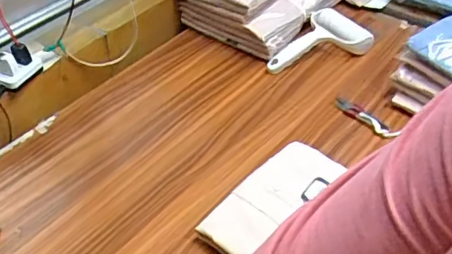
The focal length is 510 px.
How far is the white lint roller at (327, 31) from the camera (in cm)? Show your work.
Endpoints: (267, 63), (374, 39)
Physical span ≈ 19.9 cm
Apparent span = √((374 − 267)² + (63 − 39)²) = 110 px
Distance from the camera = focal length × physical span / apparent span = 510 × 19.9 / 110 = 92.3 cm
